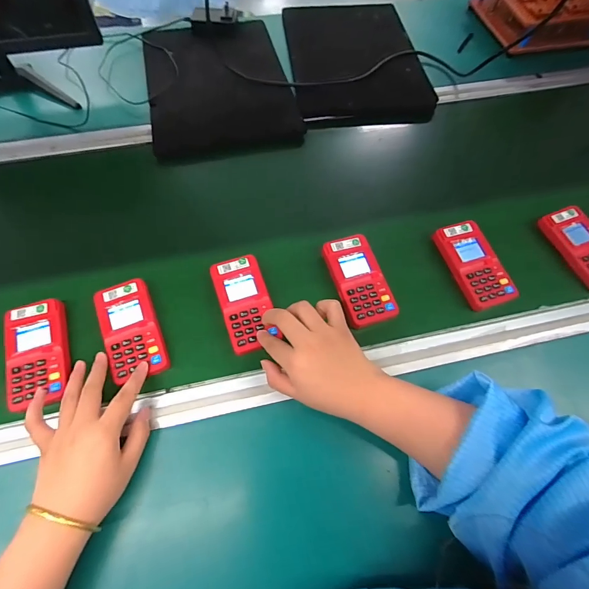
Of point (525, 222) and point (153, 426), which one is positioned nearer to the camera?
point (153, 426)

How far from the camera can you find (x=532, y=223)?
534 mm

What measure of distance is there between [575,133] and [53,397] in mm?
1271

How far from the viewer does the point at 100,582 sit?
33.8 cm

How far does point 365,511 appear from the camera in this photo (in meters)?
0.385

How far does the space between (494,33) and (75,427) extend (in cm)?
101.5

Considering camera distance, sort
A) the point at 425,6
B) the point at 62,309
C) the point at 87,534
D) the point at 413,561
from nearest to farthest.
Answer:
the point at 87,534
the point at 413,561
the point at 62,309
the point at 425,6

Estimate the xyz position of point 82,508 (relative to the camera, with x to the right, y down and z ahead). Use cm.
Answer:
(-18.7, 18.7, 31.5)

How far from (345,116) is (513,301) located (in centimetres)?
43.5

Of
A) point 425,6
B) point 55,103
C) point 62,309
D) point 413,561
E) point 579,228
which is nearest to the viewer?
point 413,561

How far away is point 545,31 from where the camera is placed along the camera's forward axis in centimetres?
69.7

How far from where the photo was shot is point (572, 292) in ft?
1.637

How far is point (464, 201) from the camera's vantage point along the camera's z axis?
621 millimetres

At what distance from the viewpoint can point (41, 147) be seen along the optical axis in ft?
1.815

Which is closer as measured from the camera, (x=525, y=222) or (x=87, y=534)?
(x=87, y=534)

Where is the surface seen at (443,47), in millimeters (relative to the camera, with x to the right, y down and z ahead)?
(303, -507, 726)

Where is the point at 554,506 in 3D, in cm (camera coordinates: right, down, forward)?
(20.5, 16.7, 29.7)

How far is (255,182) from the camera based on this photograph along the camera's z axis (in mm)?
774

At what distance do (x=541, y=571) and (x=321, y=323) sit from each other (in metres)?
0.252

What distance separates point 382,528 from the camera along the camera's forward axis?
14.82 inches

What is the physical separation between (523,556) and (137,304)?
0.439 m

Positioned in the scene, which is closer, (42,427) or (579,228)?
(42,427)

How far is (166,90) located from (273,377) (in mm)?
522
